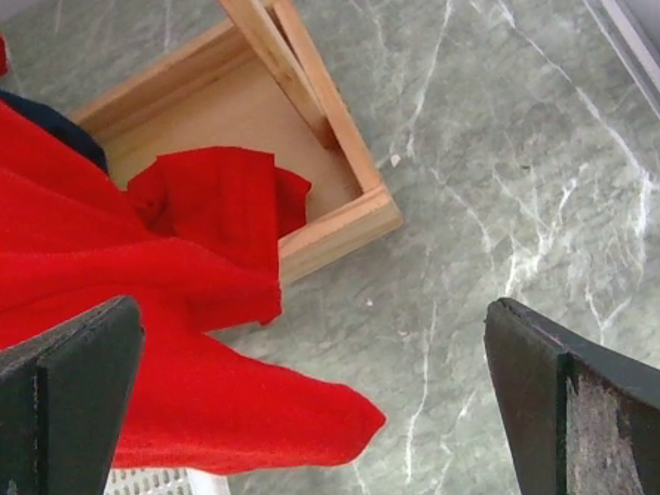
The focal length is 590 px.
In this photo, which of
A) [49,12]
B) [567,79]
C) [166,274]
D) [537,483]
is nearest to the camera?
[537,483]

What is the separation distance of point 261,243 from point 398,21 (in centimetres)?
24.9

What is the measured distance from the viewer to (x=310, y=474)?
0.446 meters

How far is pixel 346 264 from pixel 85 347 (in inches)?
14.58

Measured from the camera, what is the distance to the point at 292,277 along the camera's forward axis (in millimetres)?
482

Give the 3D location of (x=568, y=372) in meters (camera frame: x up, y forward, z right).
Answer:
(-0.021, 0.098, 0.040)

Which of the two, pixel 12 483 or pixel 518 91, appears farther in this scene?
pixel 518 91

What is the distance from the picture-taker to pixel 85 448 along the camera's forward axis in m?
0.116

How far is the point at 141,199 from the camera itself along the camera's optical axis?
0.483 meters

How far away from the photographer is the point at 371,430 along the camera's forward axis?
32.4 cm

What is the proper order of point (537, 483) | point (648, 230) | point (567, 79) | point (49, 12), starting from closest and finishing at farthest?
1. point (537, 483)
2. point (648, 230)
3. point (567, 79)
4. point (49, 12)

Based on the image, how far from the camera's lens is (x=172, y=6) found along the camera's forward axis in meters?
0.620

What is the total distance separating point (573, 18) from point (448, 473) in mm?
378

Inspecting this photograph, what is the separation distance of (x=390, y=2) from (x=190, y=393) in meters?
0.440

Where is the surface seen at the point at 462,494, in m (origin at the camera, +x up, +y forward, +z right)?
(-0.173, 0.410, 0.093)

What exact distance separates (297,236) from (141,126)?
238 millimetres

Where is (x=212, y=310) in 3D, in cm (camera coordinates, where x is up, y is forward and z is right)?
(-3.7, 34.4, -6.9)

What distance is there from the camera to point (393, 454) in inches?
17.00

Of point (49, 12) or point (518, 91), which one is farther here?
point (49, 12)

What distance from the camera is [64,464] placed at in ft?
0.353

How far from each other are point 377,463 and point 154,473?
183mm

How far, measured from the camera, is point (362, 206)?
429mm

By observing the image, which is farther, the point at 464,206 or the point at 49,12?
the point at 49,12
